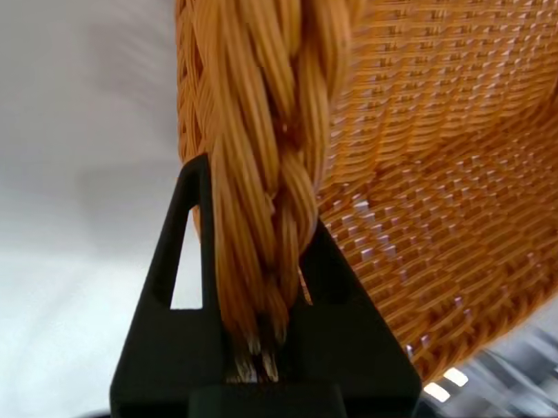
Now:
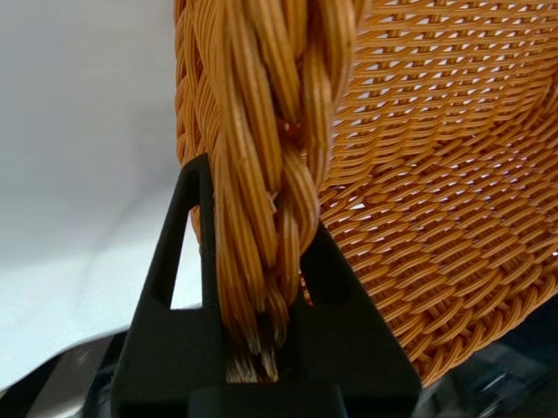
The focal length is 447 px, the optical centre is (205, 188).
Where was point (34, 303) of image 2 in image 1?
[85, 370]
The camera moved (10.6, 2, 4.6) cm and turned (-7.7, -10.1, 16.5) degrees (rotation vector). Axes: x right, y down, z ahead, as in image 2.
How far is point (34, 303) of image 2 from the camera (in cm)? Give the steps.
Match in image 1: (85, 370)
Lens distortion: small
With the camera's turn undone = (85, 370) rotated by (7.7, 10.1, -16.5) degrees = (213, 314)
Parallax in x = 213 - 34 = 179 px
Pixels from centre = 213 - 205 = 8 px
Depth = (focal length * move right - pixels from centre * move ahead) / parallax = (447 * 10.6 - 8 * 4.6) / 179 = (4738.2 - 36.8) / 179 = 4701.4 / 179 = 26.3 cm
